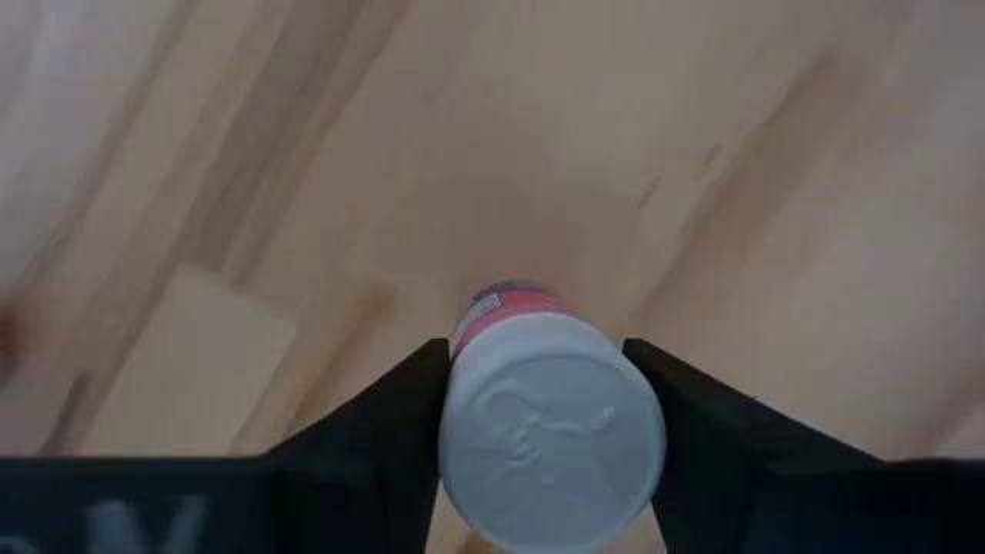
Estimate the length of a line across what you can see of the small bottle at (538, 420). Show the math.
Physical size ≈ 3.7 cm
Endpoints: (444, 407), (665, 438)
Size in pixels = sqrt((665 - 444)^2 + (438 - 407)^2) = 223 px
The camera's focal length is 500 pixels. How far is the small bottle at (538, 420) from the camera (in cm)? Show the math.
Distance = focal length * physical size / size in pixels = 500 * 3.7 / 223 = 8.3 cm
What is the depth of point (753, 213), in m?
0.16
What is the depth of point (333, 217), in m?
0.15
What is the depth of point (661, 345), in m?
0.17
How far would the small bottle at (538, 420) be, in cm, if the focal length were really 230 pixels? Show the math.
Distance = focal length * physical size / size in pixels = 230 * 3.7 / 223 = 3.8 cm
